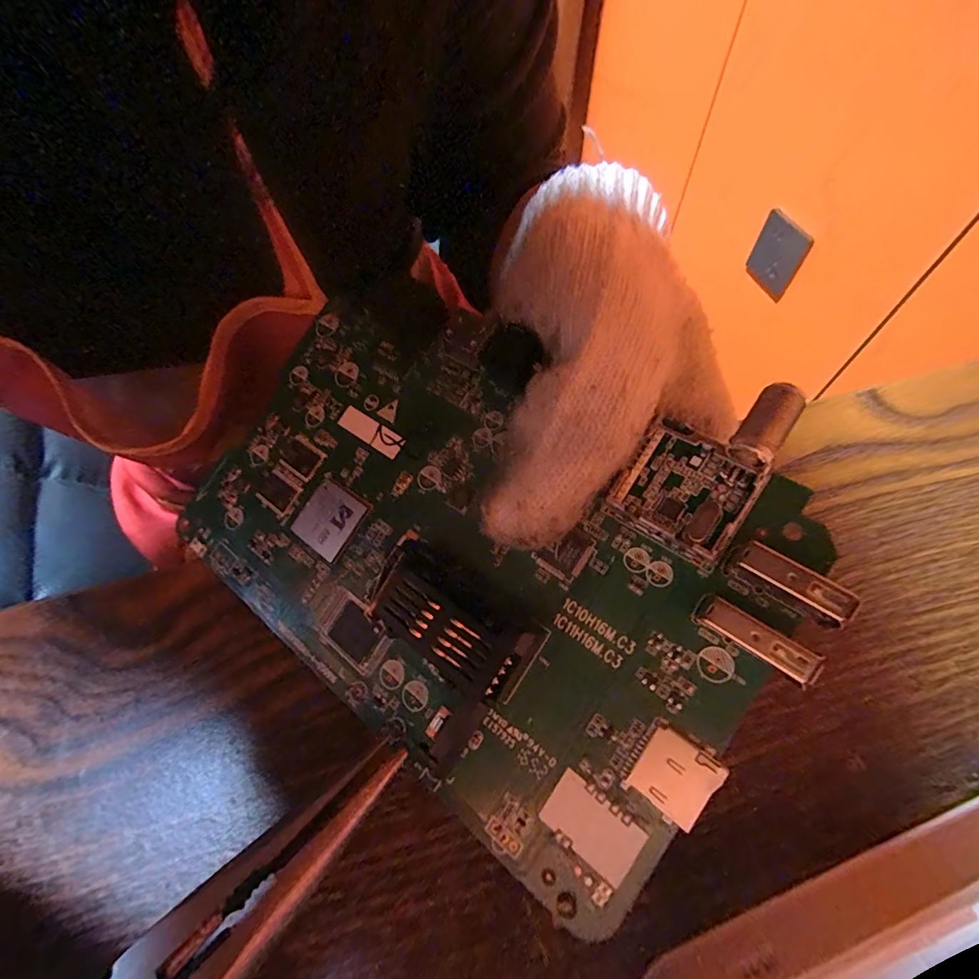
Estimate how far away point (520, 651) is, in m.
0.111
